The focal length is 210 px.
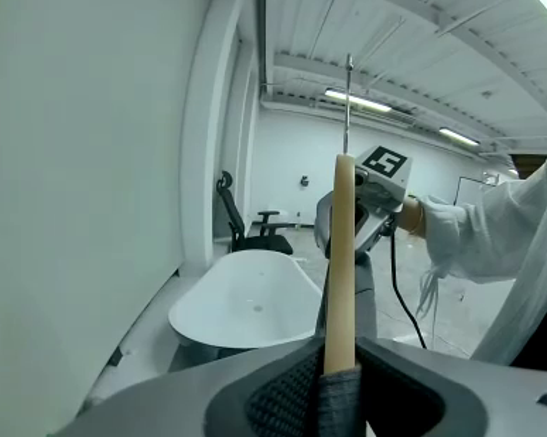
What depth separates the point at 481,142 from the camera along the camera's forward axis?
3435 mm

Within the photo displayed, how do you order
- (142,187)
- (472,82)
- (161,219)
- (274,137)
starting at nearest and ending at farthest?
(142,187) < (161,219) < (472,82) < (274,137)

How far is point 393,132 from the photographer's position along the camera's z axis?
4.201 m

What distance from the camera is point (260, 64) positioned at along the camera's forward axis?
297.3 cm

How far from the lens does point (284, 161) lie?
470.7 centimetres

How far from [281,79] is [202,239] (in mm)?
3518

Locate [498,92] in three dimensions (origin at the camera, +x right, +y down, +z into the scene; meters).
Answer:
(3.039, -1.997, 1.753)

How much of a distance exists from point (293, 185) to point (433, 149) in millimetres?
3652

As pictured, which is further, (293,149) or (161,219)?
(293,149)

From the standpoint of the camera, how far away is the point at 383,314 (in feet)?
6.065

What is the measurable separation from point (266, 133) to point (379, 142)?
255.2 cm

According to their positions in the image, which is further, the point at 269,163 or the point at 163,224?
the point at 269,163

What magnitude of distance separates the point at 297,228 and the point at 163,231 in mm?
3834

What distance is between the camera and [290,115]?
452.9 cm

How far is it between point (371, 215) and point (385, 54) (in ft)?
10.283

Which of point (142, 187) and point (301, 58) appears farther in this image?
point (301, 58)

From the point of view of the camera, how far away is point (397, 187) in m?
0.239

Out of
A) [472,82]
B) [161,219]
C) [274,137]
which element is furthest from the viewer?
[274,137]

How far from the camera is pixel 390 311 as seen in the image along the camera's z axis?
186.4 cm

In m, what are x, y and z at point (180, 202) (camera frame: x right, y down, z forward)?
(-0.601, -0.103, 1.403)

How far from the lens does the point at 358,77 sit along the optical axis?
283.6 cm

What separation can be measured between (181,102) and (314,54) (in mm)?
2401

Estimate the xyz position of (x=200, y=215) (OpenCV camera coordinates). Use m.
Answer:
(-0.478, -0.021, 1.427)
